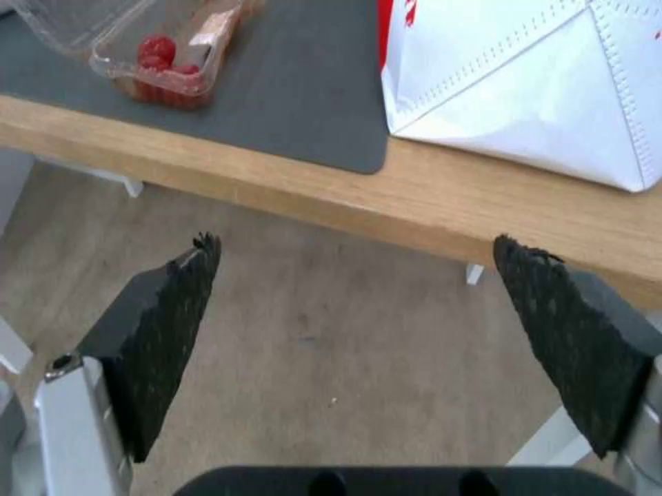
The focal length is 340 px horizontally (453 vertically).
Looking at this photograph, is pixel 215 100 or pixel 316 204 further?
pixel 215 100

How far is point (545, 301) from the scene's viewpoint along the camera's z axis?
3.86 inches

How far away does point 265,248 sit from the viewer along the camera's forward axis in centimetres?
120.1

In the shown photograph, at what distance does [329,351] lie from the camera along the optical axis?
101.3cm

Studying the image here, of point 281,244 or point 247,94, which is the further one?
point 281,244

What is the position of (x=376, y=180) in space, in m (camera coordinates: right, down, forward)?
(0.035, -0.040, 0.263)

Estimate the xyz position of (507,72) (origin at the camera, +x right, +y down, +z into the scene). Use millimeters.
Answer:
(122, -92, 233)

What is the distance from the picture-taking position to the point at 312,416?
913 mm

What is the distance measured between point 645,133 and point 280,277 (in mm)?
1000

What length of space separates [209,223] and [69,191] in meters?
0.563

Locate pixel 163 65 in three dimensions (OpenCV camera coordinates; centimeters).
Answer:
(-14.7, -11.9, 29.0)

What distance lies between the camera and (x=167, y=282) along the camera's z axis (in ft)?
0.293

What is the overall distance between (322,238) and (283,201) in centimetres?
97.2

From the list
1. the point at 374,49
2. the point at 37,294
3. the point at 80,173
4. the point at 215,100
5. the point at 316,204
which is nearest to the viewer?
the point at 316,204

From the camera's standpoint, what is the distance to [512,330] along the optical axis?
1.086 meters

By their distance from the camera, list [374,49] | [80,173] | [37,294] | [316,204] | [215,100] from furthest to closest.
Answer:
[80,173] > [37,294] > [374,49] > [215,100] > [316,204]

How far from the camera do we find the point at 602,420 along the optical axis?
79mm

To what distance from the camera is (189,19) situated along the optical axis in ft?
1.217

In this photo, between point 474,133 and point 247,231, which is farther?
point 247,231

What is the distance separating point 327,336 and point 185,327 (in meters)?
0.963

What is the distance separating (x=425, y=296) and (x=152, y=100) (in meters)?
0.991

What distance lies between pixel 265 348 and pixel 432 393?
19.68 inches

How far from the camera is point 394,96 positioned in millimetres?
280
